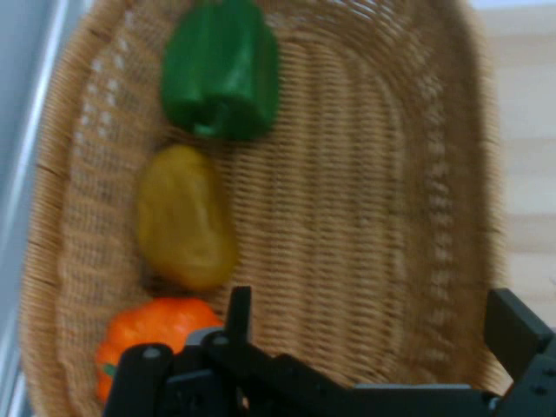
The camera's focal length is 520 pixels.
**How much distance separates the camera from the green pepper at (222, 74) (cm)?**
roughly 31.4 centimetres

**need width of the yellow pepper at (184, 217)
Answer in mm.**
roughly 59 millimetres

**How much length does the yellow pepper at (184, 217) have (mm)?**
roughly 94 millimetres

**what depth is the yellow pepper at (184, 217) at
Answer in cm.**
roughly 31.5 centimetres

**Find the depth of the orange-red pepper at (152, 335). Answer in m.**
roughly 0.309 metres

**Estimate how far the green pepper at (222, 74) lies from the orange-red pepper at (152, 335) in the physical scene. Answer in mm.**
roughly 160 millimetres

